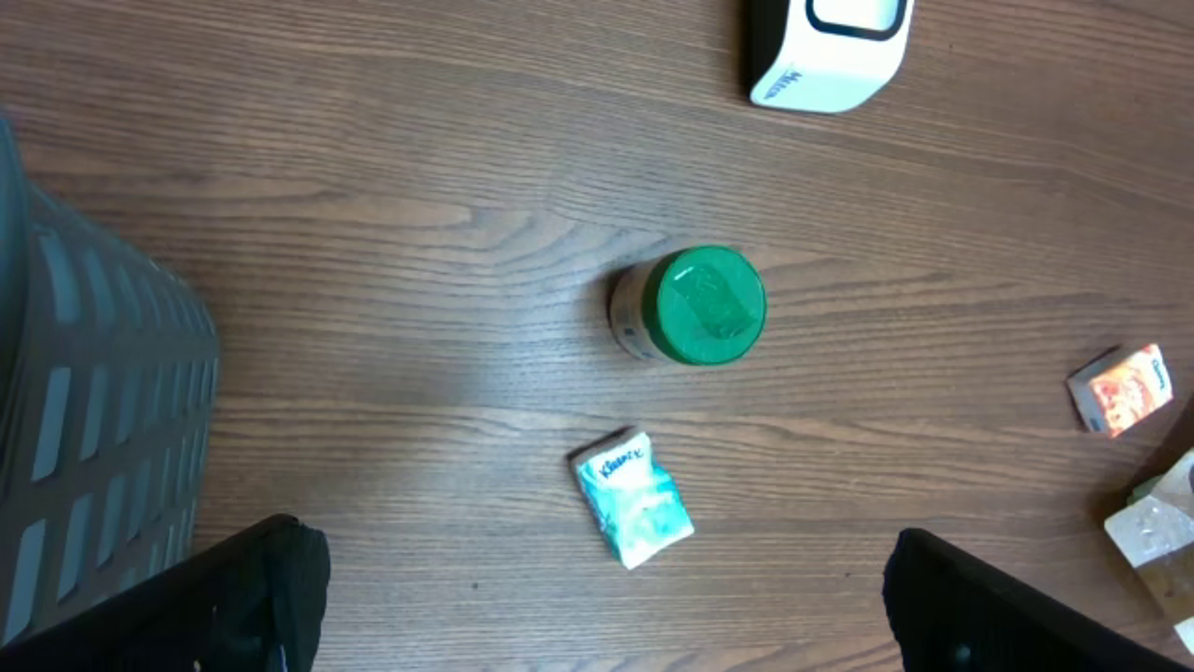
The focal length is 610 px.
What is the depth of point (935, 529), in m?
0.472
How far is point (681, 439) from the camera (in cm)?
41.3
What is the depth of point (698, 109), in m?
0.417
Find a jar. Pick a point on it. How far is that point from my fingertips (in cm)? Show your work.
Where the fingertips would meet: at (592, 552), depth ≈ 9.5 cm
Jar: at (694, 307), depth ≈ 32.2 cm
Forward = object depth − fingertip depth = 32.2 − 9.5 = 22.7 cm
Right of the fingertips ≈ 5.2 cm
Down from the fingertips ≈ -5.0 cm
Total distance = √(forward² + right² + down²) = √(22.7² + 5.2² + (-5.0)²) = 23.8 cm
